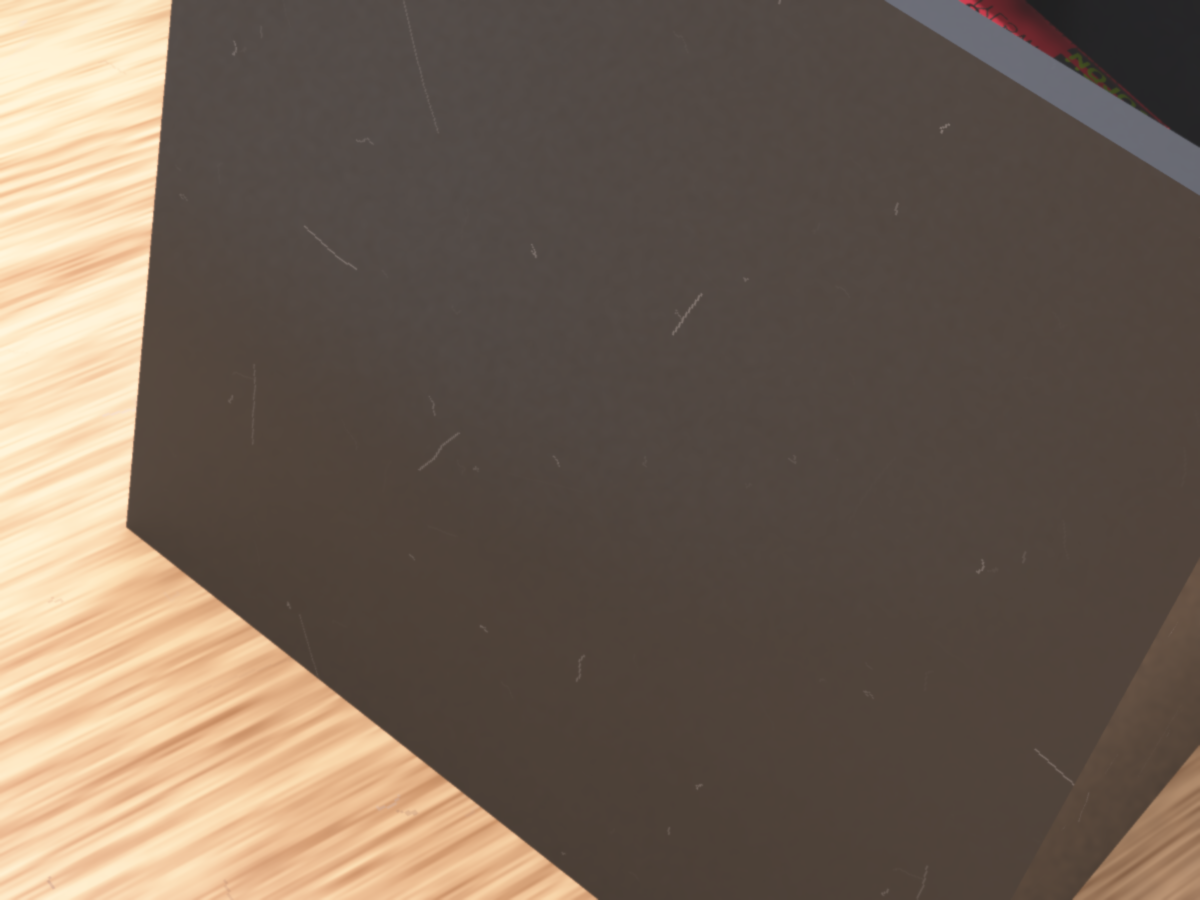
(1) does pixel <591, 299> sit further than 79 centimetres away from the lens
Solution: nope
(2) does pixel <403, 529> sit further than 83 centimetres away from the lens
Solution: nope
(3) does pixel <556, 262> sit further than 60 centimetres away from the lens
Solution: nope
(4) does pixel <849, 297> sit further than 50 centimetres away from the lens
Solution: nope
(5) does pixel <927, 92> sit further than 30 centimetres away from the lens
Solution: yep
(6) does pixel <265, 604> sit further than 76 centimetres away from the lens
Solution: nope
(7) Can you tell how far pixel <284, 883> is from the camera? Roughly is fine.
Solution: That's 50 centimetres.
